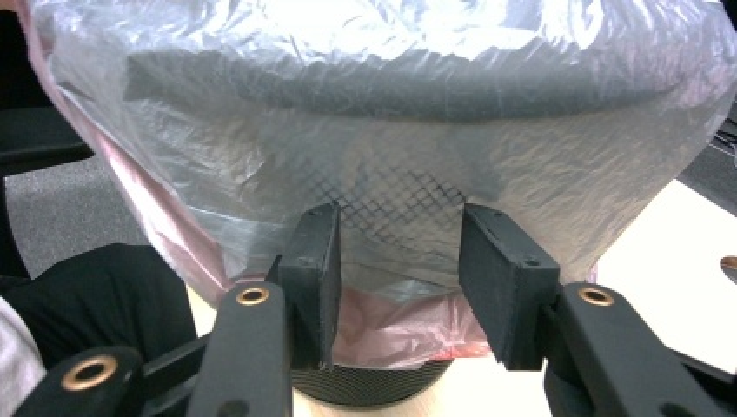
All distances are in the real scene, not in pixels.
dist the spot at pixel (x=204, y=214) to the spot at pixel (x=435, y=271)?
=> 0.072m
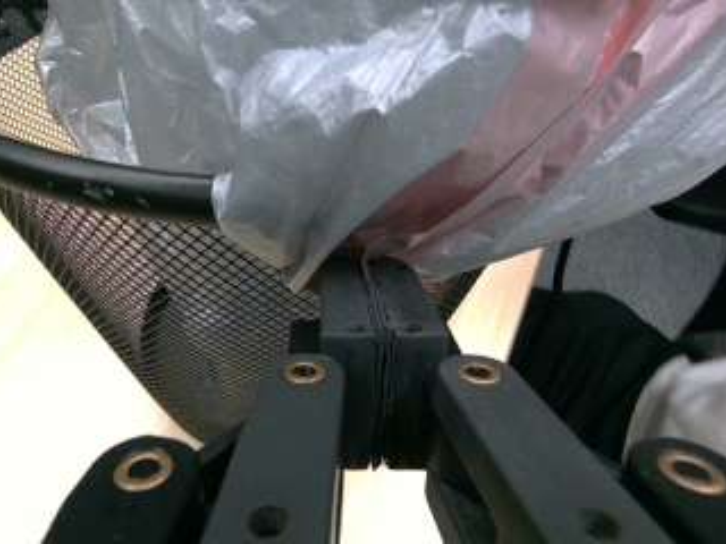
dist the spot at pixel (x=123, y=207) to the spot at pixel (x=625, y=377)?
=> 0.459m
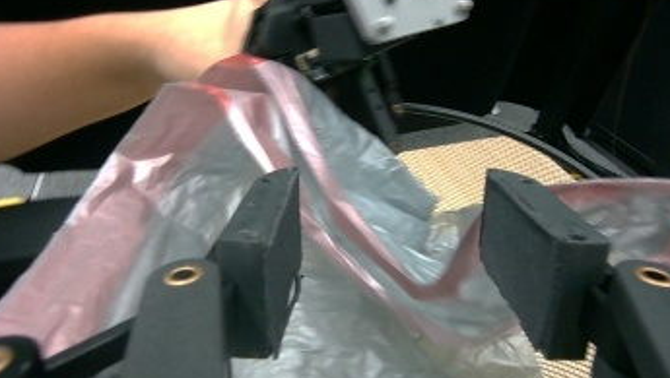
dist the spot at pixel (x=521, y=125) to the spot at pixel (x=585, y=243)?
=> 1.920m
